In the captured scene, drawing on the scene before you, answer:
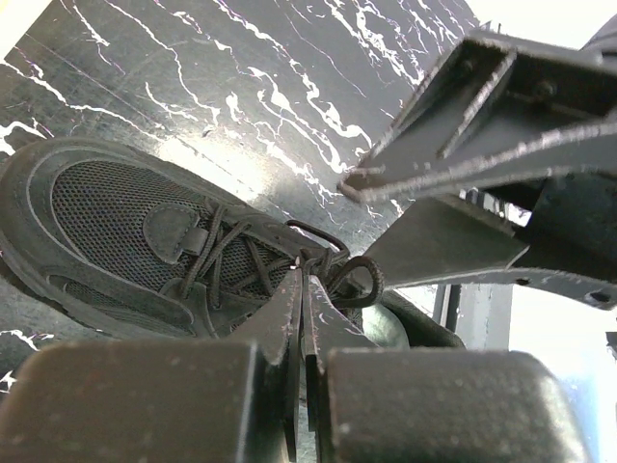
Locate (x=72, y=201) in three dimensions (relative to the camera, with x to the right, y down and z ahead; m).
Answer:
(-0.102, -0.015, 0.160)

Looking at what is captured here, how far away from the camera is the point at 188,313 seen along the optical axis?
0.173m

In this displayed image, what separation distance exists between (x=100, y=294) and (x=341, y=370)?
17.1 cm

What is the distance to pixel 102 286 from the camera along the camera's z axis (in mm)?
168

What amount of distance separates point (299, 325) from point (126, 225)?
0.107 metres

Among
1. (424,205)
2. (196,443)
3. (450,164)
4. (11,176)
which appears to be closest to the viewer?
(196,443)

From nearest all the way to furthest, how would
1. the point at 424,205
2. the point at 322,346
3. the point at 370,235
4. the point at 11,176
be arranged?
the point at 322,346, the point at 11,176, the point at 424,205, the point at 370,235

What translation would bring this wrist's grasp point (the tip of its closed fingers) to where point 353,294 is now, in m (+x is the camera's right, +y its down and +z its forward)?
(0.023, 0.010, 0.037)

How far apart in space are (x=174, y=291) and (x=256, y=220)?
2.16 inches

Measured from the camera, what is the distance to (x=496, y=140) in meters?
0.133

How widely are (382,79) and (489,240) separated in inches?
11.81

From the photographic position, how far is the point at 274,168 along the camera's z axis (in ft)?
1.011

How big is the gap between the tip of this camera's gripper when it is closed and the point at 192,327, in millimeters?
68

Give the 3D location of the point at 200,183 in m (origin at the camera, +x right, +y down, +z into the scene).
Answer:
(-0.059, -0.028, 0.203)

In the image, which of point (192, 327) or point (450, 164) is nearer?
point (450, 164)

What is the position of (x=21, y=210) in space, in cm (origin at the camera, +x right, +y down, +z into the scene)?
(-11.9, -1.0, 15.3)

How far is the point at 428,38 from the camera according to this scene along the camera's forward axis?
50.7 centimetres

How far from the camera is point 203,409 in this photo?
0.031 metres

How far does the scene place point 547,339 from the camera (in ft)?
1.877

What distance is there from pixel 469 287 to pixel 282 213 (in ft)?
0.907

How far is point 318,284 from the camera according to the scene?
132 millimetres

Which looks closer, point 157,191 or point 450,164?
point 450,164

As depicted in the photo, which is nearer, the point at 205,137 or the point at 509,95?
the point at 509,95

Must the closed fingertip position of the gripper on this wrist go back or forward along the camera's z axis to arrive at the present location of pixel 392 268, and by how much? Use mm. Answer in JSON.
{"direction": "forward", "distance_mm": 29}

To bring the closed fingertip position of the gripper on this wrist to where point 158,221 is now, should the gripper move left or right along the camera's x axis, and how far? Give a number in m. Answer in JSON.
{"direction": "left", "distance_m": 0.066}

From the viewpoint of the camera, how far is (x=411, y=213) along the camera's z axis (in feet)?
0.646

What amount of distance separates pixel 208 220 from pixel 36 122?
0.403ft
